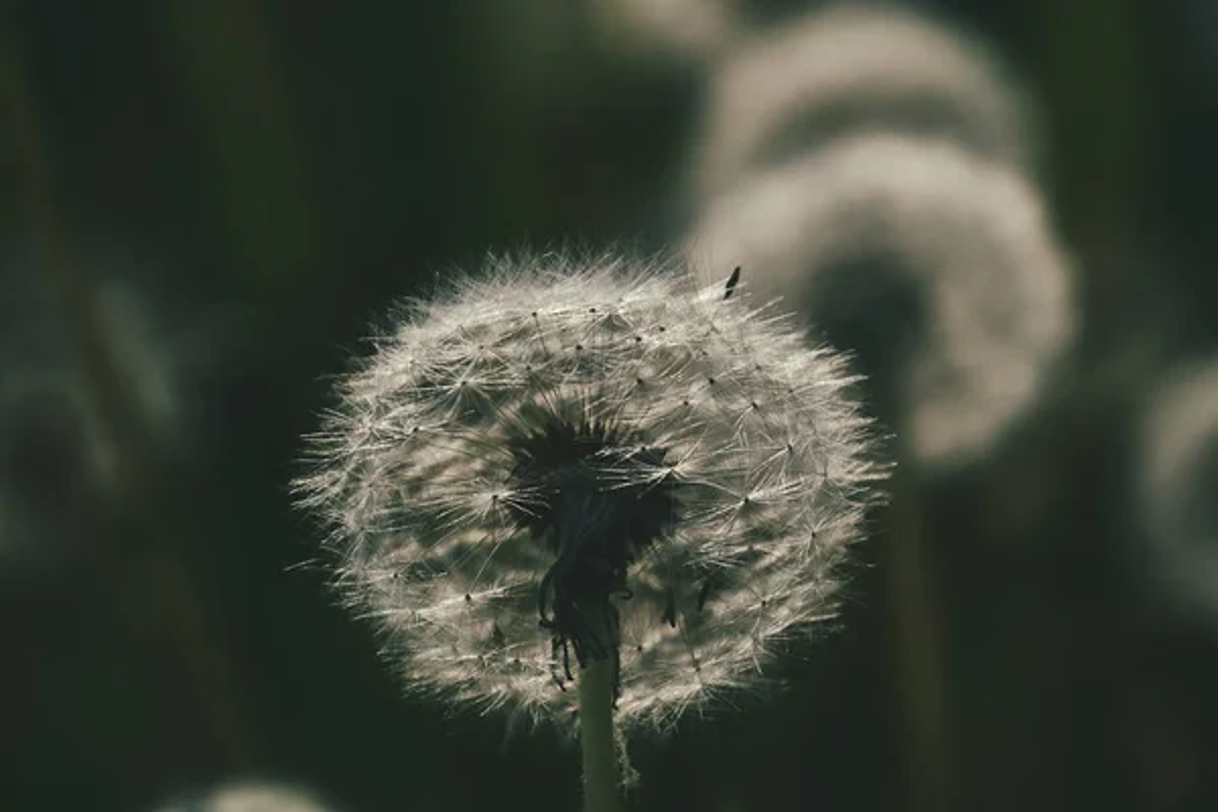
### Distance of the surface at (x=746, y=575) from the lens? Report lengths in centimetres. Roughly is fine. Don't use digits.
Twenty-four centimetres.

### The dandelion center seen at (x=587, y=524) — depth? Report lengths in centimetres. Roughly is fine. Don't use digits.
Twenty-two centimetres.

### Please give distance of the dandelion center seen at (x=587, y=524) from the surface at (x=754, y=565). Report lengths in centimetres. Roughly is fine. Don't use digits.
Two centimetres.

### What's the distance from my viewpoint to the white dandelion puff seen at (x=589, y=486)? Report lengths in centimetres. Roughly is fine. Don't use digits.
Twenty-two centimetres.

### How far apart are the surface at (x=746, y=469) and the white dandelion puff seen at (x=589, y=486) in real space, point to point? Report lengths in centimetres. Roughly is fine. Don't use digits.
Two centimetres.

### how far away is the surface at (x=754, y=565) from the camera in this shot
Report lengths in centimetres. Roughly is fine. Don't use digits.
Twenty-four centimetres.

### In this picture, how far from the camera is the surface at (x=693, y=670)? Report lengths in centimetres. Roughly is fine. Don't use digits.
Twenty-four centimetres.

